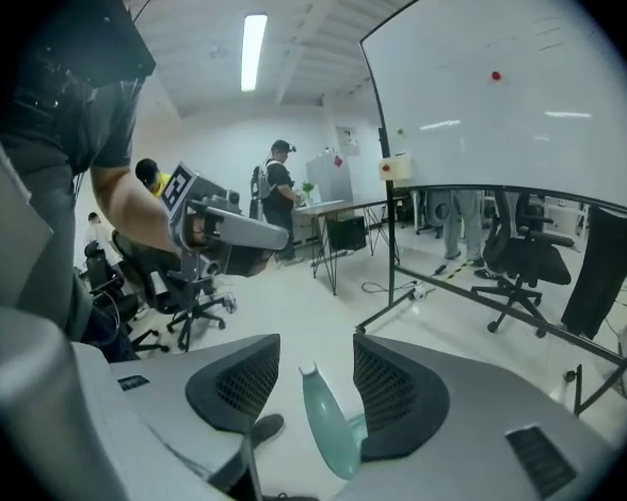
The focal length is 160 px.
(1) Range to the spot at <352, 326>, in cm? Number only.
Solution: 110.2
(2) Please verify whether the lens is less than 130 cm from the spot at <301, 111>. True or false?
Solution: false
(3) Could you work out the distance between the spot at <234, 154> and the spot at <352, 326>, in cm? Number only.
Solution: 318.5
